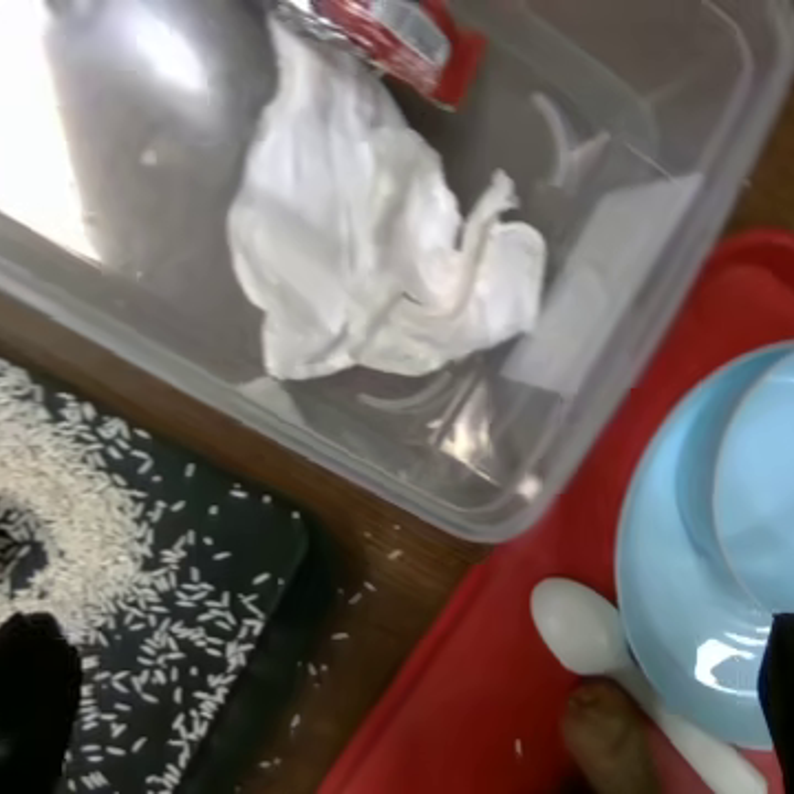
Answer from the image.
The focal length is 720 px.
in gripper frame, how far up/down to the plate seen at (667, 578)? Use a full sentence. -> The up/down move of the end effector in its own frame that lines it up with the plate seen at (667, 578) is 14cm down.
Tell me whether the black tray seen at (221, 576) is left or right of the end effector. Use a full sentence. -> In the photo, the black tray seen at (221, 576) is found to the left of the gripper.
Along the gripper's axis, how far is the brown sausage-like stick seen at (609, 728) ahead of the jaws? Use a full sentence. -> Ignoring sideways offset, the brown sausage-like stick seen at (609, 728) is ahead of the fingertips along the gripper's pointing direction by 14cm.
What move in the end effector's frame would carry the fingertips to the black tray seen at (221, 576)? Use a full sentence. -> Using the gripper's own axes, the move from the fingertips to the black tray seen at (221, 576) is 8cm left, 12cm down and 16cm forward.
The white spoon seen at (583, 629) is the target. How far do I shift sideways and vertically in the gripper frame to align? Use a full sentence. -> To center the white spoon seen at (583, 629) on the tool axis, the gripper moves 7cm right and 16cm down.
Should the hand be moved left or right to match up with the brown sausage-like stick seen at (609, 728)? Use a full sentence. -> Horizontally, the brown sausage-like stick seen at (609, 728) is offset from the gripper to the right.
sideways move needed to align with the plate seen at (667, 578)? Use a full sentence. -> Measured left/right from the fingertips, the plate seen at (667, 578) sits 11cm right.
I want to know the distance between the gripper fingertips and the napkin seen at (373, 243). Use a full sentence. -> The distance separating the napkin seen at (373, 243) from the fingertips is 19cm.
